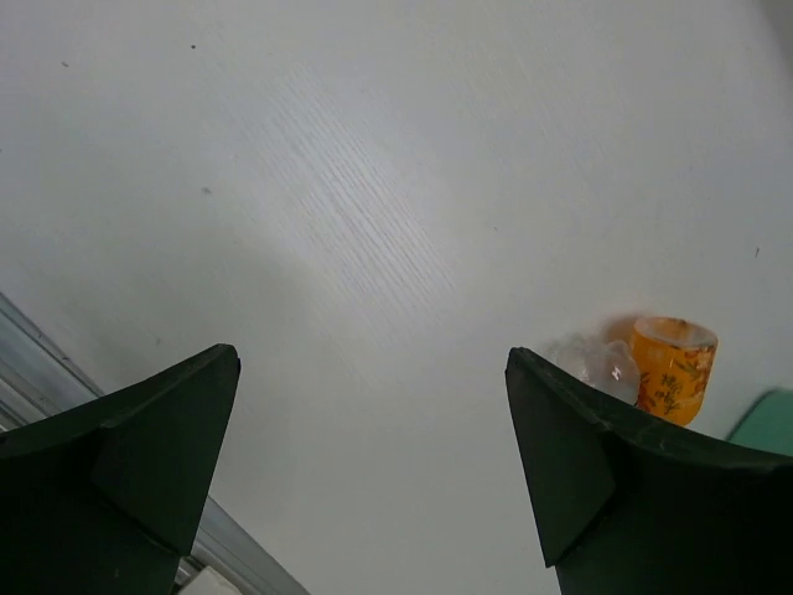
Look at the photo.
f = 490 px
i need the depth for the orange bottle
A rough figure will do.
382mm
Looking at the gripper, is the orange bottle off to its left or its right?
Right
